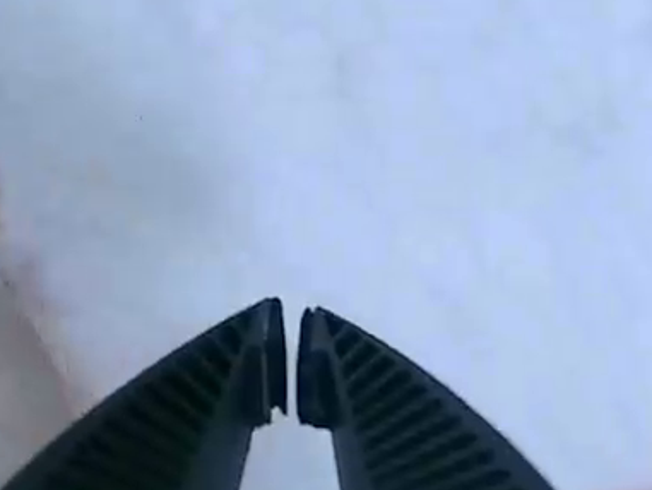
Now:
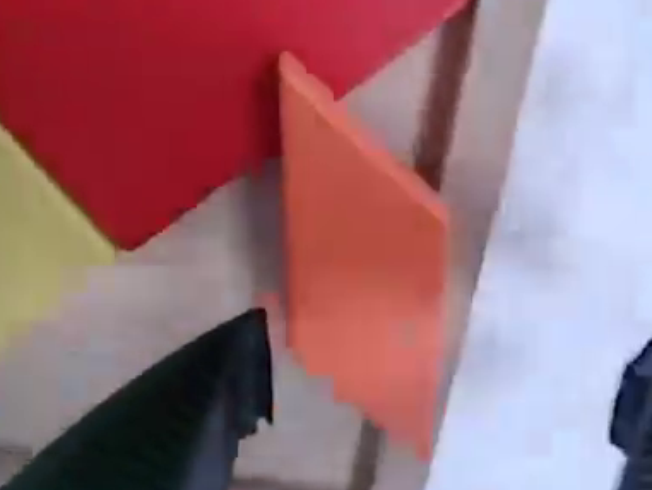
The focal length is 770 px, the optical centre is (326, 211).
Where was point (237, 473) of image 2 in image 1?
out of view
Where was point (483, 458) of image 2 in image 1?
out of view
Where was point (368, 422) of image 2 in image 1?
out of view
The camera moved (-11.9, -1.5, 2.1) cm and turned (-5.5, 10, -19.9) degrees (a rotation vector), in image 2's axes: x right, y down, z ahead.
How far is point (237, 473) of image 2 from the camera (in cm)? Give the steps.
In image 1: out of view, so can't triangulate
Estimated depth ~ 15.6 cm
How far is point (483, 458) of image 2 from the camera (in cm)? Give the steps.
In image 1: out of view, so can't triangulate
Estimated depth ~ 15.9 cm
